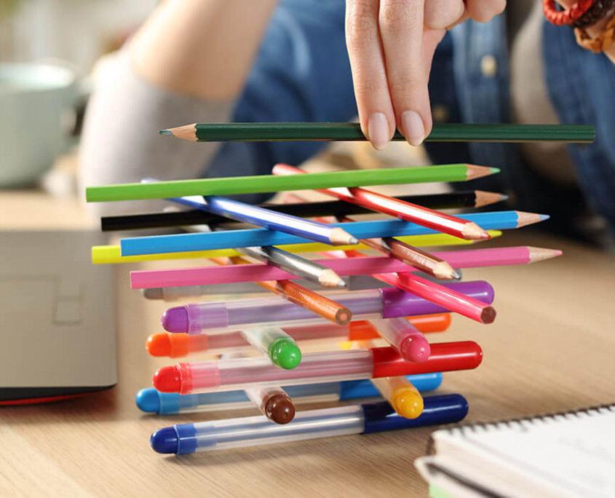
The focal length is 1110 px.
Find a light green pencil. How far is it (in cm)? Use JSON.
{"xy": [284, 181], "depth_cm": 45.4}
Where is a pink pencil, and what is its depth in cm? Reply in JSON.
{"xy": [337, 266], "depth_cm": 44.6}
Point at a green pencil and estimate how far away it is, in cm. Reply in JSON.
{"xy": [358, 135], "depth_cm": 45.2}
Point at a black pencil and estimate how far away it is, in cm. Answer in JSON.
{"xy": [295, 210], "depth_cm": 47.8}
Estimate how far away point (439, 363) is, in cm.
45.6
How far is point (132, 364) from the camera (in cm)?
54.3
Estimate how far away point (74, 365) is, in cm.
50.5
